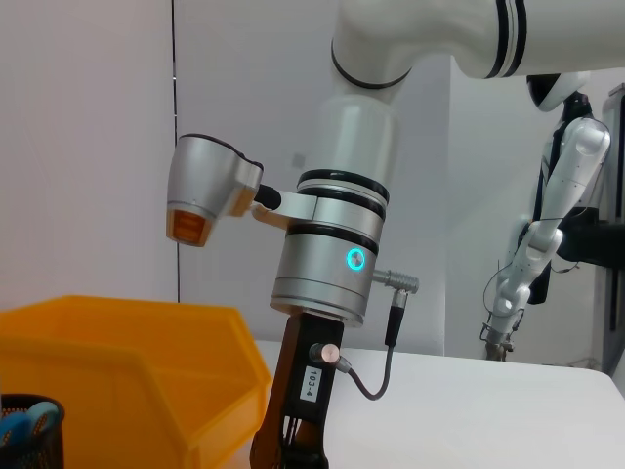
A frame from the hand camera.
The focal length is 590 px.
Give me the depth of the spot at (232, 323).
About 514mm.
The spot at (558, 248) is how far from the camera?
1954mm, roughly.
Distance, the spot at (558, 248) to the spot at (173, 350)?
Looks like 1703mm.
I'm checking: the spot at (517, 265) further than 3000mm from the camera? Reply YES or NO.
NO
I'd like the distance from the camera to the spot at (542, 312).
The camera is 2454mm from the spot at (542, 312).
